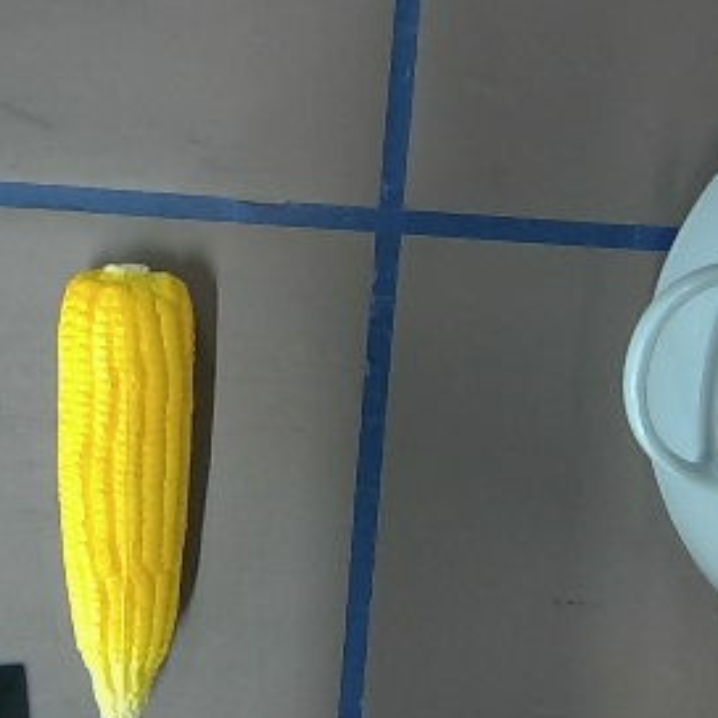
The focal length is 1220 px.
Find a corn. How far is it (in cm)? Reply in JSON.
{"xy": [128, 326], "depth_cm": 44.2}
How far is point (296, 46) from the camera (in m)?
0.48
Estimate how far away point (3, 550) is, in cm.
50.0
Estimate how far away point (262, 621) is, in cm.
50.2
